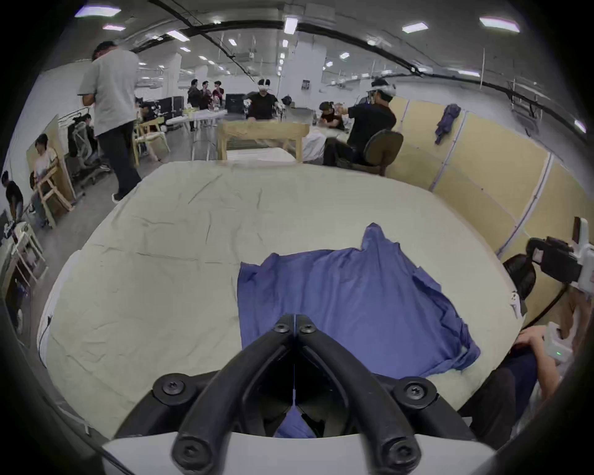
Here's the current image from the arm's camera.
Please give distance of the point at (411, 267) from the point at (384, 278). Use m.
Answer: 0.122 meters
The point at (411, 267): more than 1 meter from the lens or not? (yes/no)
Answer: no
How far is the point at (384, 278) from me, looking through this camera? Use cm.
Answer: 40.8 centimeters
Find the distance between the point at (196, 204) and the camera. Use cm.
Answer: 52.2 centimeters
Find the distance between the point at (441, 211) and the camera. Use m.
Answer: 0.841 meters
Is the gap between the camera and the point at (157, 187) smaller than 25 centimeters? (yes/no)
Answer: no
